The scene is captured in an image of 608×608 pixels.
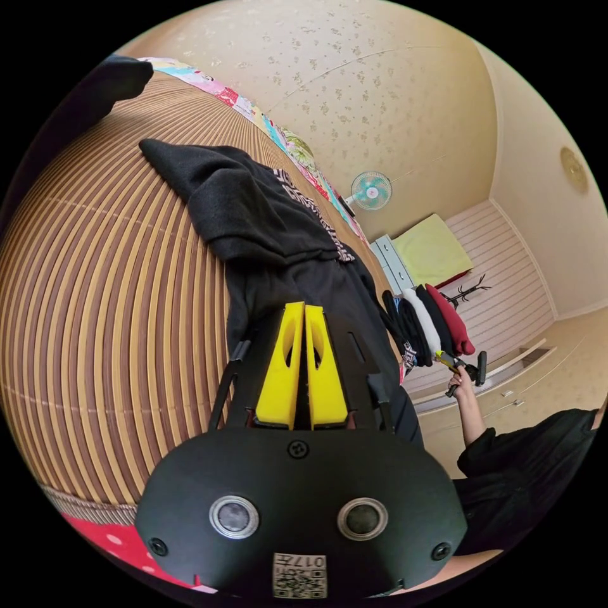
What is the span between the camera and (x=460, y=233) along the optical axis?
2254 mm

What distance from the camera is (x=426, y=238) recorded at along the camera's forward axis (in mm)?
2297

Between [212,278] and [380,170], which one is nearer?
[212,278]

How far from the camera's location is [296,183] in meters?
0.525

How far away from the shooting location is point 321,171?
4.959 ft

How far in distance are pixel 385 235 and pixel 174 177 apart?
3000 millimetres

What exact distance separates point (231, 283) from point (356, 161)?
2085mm

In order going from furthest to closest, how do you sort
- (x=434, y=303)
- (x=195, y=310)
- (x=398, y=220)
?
1. (x=398, y=220)
2. (x=434, y=303)
3. (x=195, y=310)

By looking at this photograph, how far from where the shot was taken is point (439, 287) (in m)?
2.295

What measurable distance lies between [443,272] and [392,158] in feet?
5.518

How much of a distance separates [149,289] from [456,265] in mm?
3032

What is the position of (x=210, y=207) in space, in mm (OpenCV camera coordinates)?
(-80, -85, 121)

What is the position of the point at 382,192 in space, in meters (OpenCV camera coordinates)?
(0.757, -1.170, 1.474)

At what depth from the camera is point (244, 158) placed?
0.224m

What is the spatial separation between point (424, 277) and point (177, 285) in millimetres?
2852

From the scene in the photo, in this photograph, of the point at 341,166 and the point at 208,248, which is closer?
the point at 208,248

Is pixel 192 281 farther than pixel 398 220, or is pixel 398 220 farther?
pixel 398 220

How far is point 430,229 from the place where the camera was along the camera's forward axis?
227.0 centimetres

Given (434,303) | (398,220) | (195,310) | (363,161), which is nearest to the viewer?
(195,310)

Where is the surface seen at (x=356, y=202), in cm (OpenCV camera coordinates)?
(51.3, -110.9, 161.5)

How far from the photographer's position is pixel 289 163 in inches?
24.17

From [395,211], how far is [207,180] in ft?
9.188

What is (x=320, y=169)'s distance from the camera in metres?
1.490
